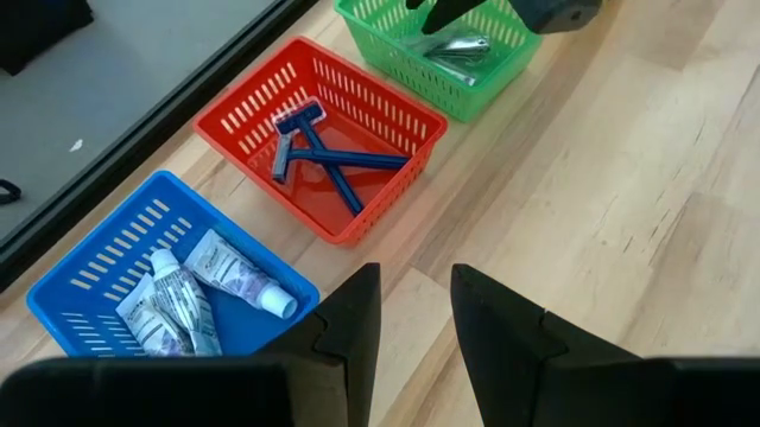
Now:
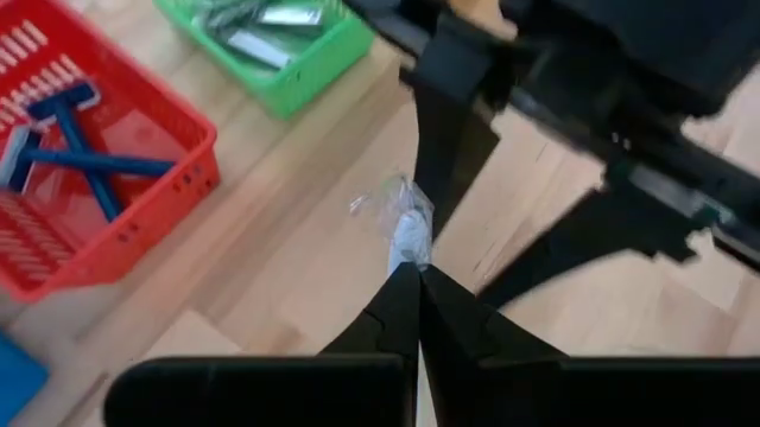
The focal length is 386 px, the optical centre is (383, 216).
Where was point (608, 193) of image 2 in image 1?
moved
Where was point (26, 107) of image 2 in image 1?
[277, 125]
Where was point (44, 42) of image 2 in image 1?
[294, 76]
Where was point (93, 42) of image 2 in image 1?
[339, 70]
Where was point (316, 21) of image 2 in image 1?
[484, 45]
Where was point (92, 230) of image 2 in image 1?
[331, 211]
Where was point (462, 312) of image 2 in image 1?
on the gripper
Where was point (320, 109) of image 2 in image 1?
[493, 113]
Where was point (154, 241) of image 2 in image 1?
[381, 216]
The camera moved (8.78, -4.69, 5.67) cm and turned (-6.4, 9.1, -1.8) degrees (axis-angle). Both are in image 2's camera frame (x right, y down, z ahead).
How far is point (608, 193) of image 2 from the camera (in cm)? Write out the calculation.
Match in image 1: it moved, so can't triangulate
Depth: about 10.2 cm
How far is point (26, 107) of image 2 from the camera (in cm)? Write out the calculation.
Match in image 1: (277, 125)
Lens distortion: small
Without the rotation = (277, 125) rotated by (6.4, -9.1, 1.8) degrees = (206, 66)
Parallax in x = 206 - 26 = 180 px
Pixels from centre = 206 - 383 = -177 px
Depth = (focal length * move right - pixels from centre * move ahead) / parallax = (386 * 8.78 - (-177) * 5.67) / 180 = (3389.08 - (-1003.59)) / 180 = 4392.67 / 180 = 24.4 cm
